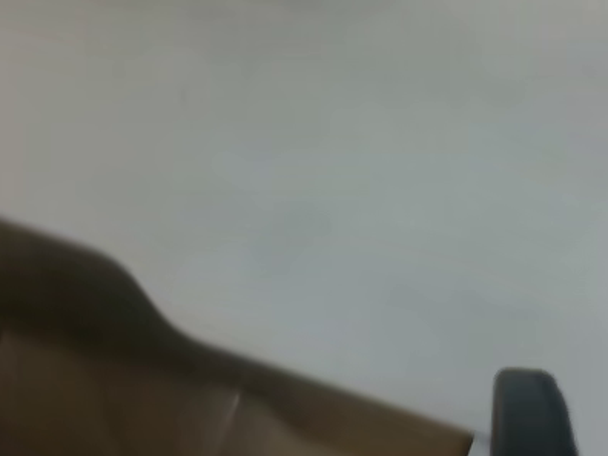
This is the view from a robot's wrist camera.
[INFO] depth to point (559,277): 0.434 m
[INFO] real distance point (94,40) to point (430,128): 0.173 m
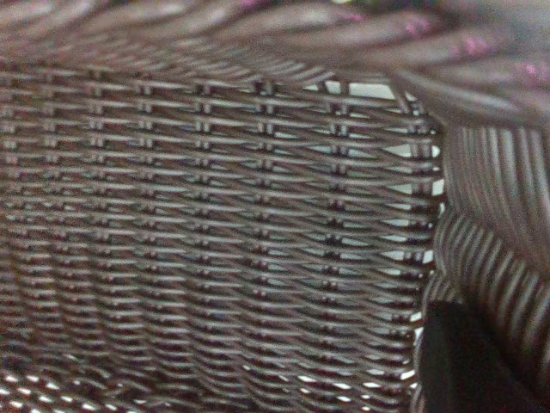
[INFO] depth to point (353,293): 0.201 m
[INFO] real distance point (33,261) to point (377,169): 0.162 m
